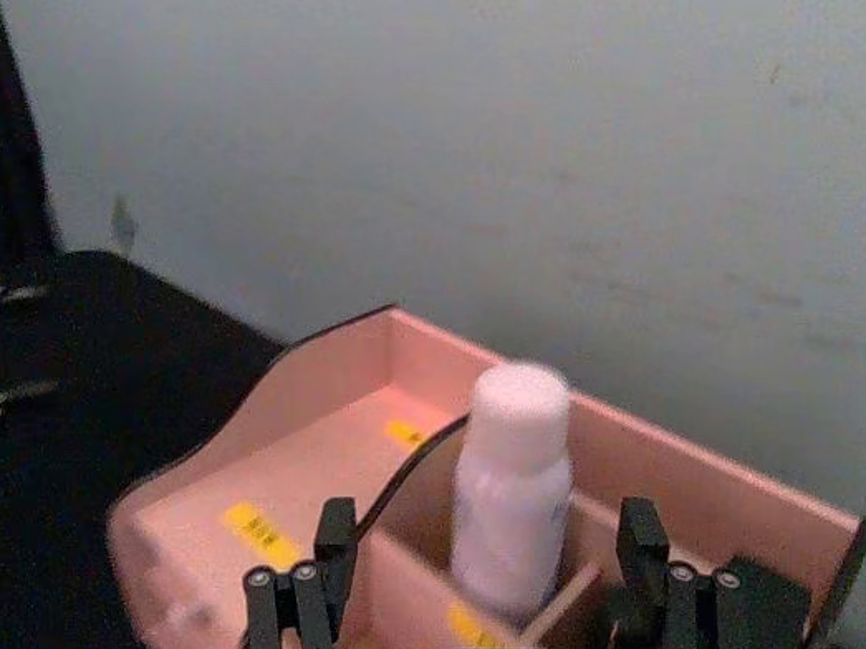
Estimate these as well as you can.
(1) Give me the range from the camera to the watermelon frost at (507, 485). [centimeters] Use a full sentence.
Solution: The z-distance from the camera to the watermelon frost at (507, 485) is 23.1 centimeters.
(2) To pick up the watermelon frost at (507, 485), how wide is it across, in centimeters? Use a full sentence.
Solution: The width of the watermelon frost at (507, 485) is 4.5 centimeters.
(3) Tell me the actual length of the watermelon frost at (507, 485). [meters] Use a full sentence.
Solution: The object referred to as the watermelon frost at (507, 485) is roughly 0.103 meters long.
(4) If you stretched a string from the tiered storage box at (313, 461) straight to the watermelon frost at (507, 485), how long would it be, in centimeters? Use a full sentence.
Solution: A string stretched from the tiered storage box at (313, 461) to the watermelon frost at (507, 485) would measure 16.0 centimeters.
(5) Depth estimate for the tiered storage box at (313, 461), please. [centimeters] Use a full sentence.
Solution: The range from the camera to the tiered storage box at (313, 461) is 35.7 centimeters.
